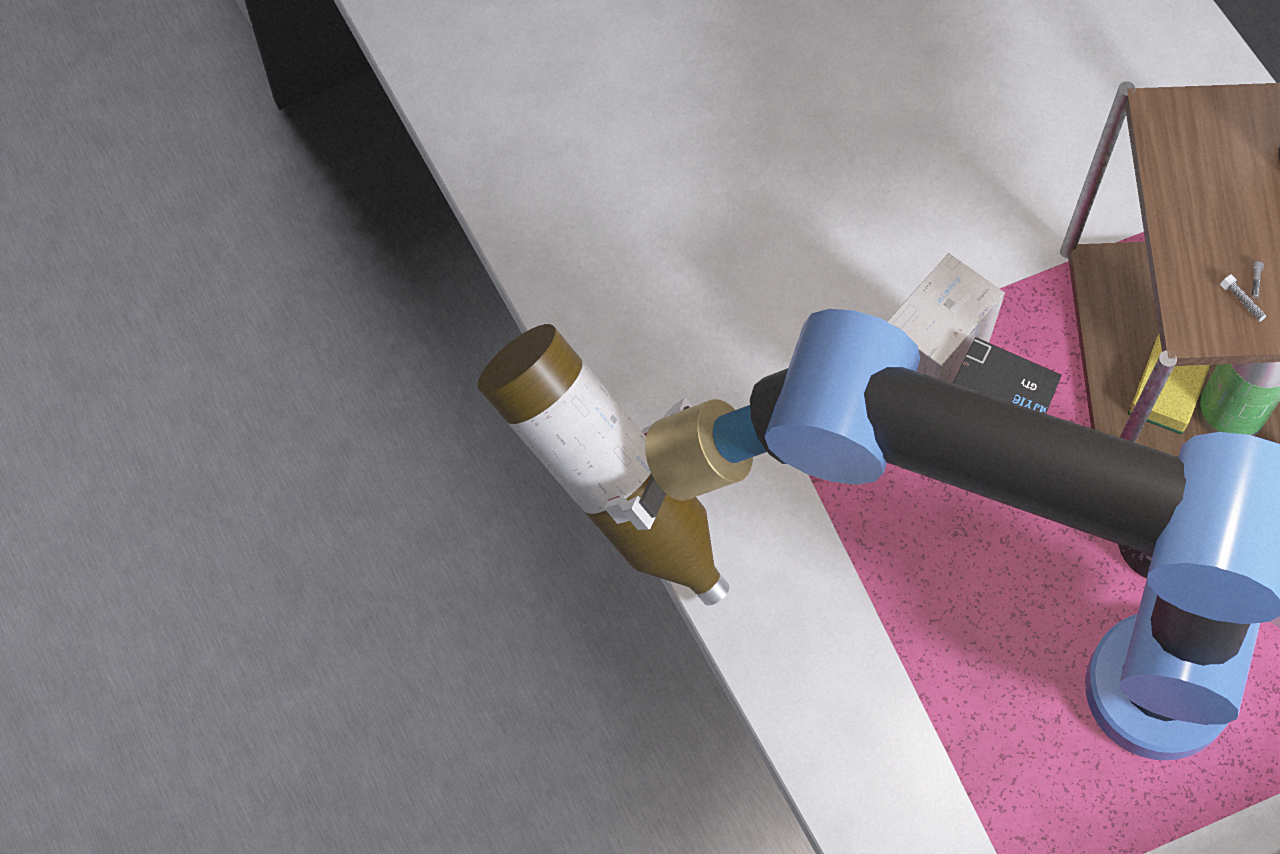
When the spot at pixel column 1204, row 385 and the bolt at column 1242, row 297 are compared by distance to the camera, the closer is the bolt at column 1242, row 297.
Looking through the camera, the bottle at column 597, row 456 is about 1.94m away.
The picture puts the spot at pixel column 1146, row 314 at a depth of 2.18m.
